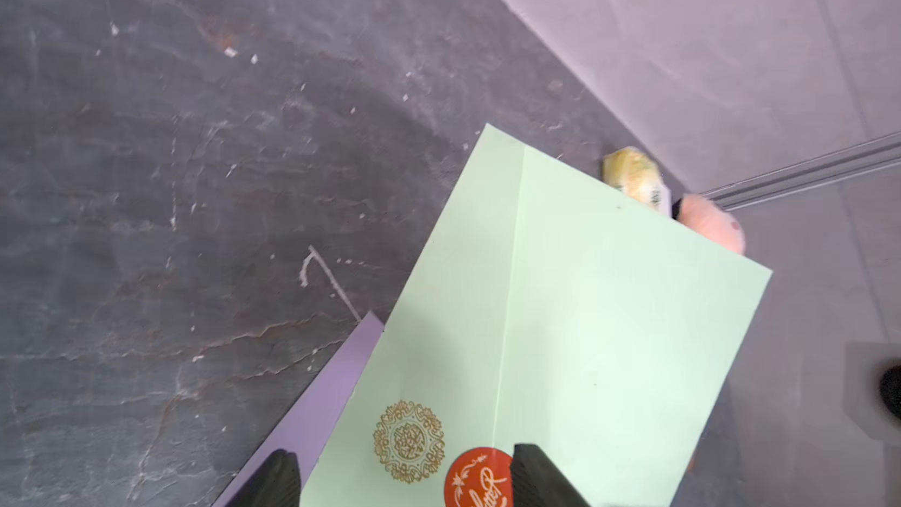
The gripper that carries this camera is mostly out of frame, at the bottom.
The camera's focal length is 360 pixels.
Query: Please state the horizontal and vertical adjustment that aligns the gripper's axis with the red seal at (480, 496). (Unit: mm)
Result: right: 25, then down: 29
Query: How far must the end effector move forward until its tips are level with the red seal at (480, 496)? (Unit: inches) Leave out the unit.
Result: 0.5
